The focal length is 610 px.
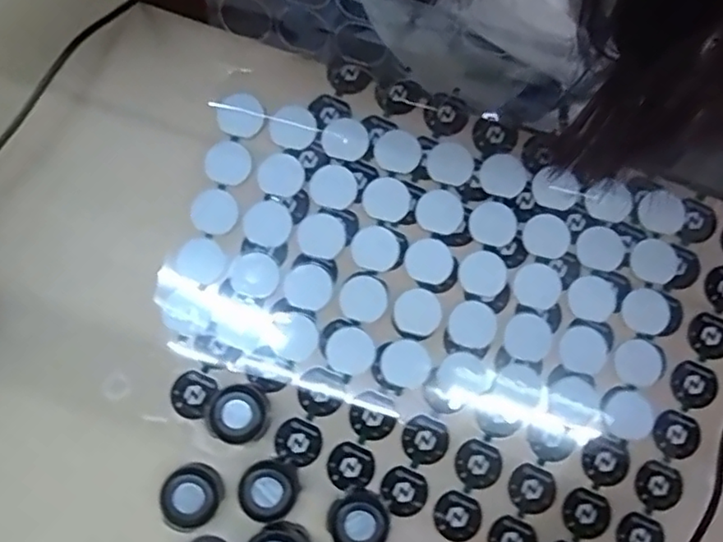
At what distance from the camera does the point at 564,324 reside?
32.1 cm

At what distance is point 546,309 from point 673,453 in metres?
0.097

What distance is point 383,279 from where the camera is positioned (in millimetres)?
325

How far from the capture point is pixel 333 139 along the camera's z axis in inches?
13.18

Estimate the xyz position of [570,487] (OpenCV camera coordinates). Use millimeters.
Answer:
(106, 110, 311)

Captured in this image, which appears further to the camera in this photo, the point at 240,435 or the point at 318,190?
the point at 318,190

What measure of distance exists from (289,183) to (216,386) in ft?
0.371

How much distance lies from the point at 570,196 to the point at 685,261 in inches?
2.76

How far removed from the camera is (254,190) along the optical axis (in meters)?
0.330

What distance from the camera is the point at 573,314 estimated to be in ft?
1.057

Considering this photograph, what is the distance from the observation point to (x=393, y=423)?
0.313 meters

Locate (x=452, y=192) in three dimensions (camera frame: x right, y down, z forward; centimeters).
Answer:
(4.9, -4.2, 33.2)

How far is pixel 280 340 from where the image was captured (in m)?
0.318

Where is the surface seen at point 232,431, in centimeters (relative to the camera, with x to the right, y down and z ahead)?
(-6.3, 7.8, 30.0)

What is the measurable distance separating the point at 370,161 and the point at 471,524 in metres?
0.194

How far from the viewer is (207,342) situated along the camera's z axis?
317mm

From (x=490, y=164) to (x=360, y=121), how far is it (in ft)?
0.246

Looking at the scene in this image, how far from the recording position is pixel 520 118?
0.336m

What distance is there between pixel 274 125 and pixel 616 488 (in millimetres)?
260
